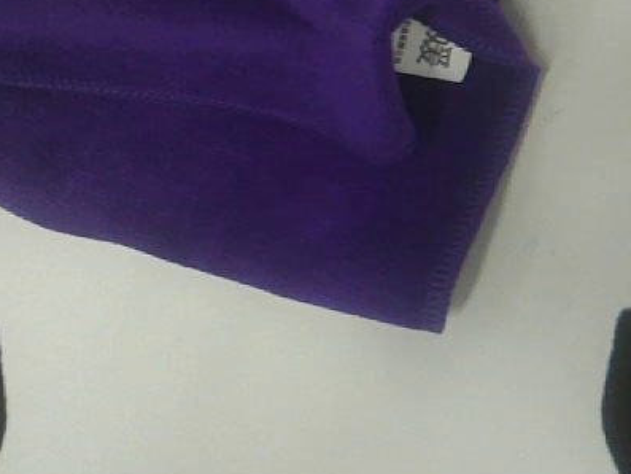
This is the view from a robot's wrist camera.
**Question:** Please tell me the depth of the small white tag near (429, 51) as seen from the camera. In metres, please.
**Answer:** 0.249 m

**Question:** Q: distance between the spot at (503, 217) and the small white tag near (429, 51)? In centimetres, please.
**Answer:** 5.7 cm

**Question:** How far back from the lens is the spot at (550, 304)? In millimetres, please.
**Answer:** 255 mm

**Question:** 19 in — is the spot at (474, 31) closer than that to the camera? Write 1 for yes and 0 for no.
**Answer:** 1

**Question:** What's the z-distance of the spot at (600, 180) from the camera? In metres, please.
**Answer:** 0.247 m

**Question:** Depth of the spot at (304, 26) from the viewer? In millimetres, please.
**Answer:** 244 mm

